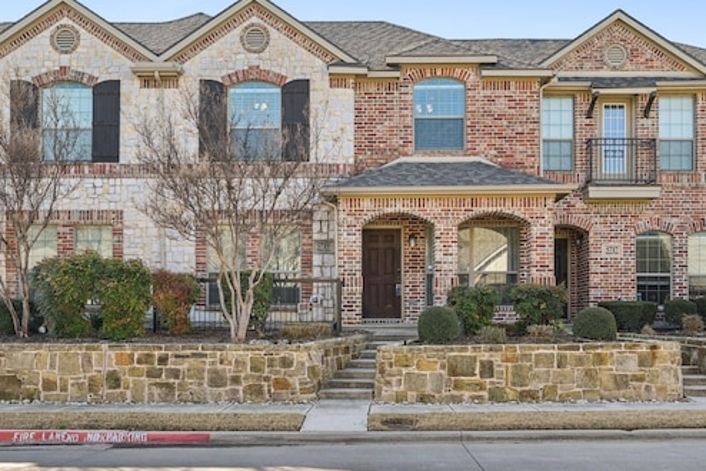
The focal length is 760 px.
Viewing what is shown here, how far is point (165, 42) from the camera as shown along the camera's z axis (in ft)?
69.0

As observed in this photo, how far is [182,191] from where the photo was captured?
14082 mm

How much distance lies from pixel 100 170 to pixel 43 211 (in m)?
1.78

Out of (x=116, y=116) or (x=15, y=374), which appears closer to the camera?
(x=15, y=374)

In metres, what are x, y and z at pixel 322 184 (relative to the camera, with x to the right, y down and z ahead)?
(-0.77, -1.27, 18.96)

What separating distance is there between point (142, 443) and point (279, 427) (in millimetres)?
1930

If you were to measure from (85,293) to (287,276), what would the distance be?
18.5 feet

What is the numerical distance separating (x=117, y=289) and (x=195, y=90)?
6.54 meters

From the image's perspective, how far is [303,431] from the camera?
35.5ft

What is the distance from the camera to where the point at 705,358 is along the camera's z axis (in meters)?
14.9

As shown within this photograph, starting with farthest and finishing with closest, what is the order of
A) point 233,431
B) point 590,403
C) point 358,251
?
point 358,251
point 590,403
point 233,431

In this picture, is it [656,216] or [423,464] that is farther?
[656,216]

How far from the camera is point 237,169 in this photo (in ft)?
47.3

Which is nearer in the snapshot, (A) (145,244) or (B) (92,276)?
(B) (92,276)

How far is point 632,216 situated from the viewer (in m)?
20.0

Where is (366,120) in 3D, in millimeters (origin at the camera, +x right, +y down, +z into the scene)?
(347, -2936, 19410)

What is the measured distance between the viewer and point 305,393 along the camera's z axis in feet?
43.9

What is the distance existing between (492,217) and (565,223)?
202 centimetres

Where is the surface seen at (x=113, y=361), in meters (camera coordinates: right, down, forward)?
(-4.28, 2.26, 13.59)

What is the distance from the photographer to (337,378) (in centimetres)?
1451

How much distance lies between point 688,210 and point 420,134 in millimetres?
7342

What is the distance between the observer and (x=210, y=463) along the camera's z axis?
368 inches

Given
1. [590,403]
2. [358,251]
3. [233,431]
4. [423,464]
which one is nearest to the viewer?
[423,464]
